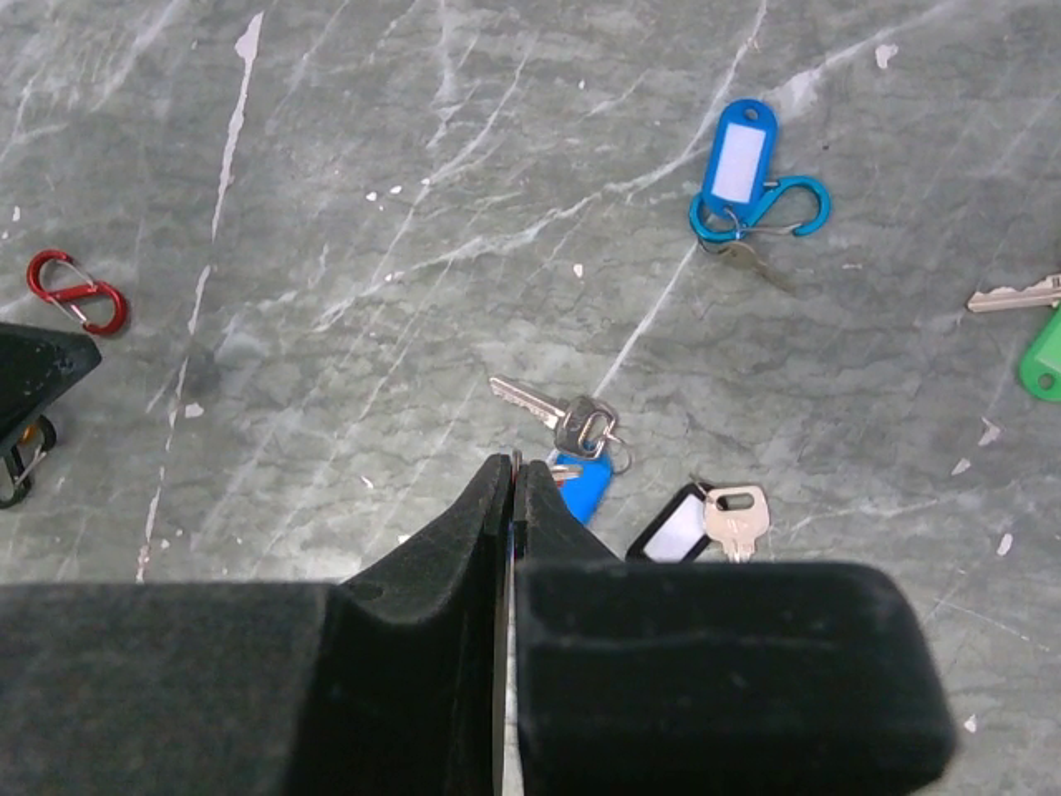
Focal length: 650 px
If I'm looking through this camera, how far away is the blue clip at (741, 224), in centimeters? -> 24.4 cm, roughly.
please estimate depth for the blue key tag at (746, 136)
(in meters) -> It's roughly 0.244 m from the lens.
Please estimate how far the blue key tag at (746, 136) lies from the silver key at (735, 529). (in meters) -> I get 0.148 m.
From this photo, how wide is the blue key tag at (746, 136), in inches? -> 0.8 in, roughly.
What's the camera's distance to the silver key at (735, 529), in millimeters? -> Roughly 246 mm.
